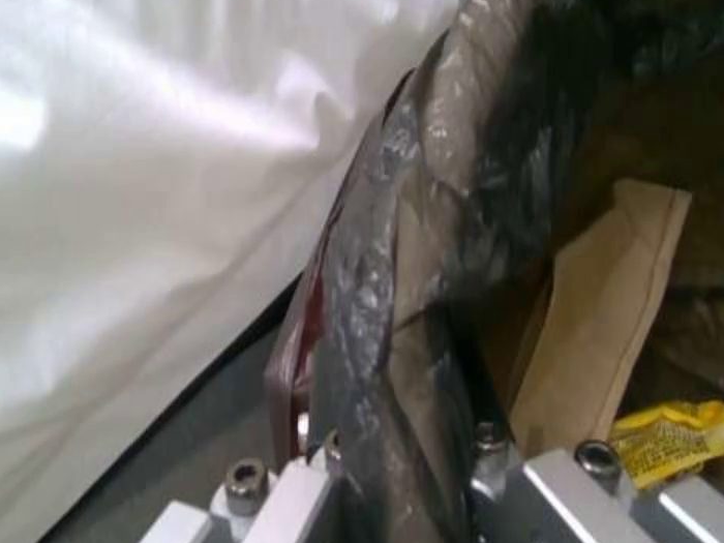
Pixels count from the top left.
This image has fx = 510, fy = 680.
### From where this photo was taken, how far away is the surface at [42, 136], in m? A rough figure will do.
0.21 meters

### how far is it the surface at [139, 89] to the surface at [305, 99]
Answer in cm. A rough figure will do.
9 centimeters

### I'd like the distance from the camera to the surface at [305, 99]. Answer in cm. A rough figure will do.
28 centimeters

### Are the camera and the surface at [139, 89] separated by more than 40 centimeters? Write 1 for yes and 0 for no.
0

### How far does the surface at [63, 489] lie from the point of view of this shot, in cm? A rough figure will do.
28 centimeters

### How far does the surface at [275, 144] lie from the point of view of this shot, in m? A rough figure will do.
0.27 meters

